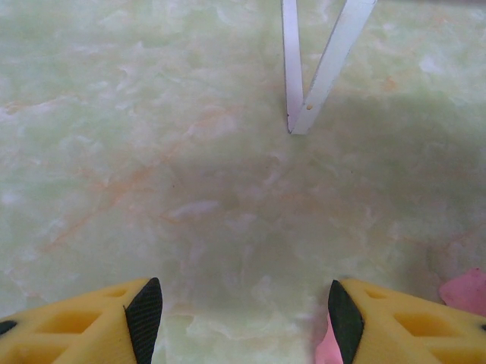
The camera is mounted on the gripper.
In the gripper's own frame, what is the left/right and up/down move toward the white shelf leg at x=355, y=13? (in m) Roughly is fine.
0.04 to the right; 0.07 up
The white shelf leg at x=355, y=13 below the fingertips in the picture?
no
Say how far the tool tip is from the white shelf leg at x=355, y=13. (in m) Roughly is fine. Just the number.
0.11
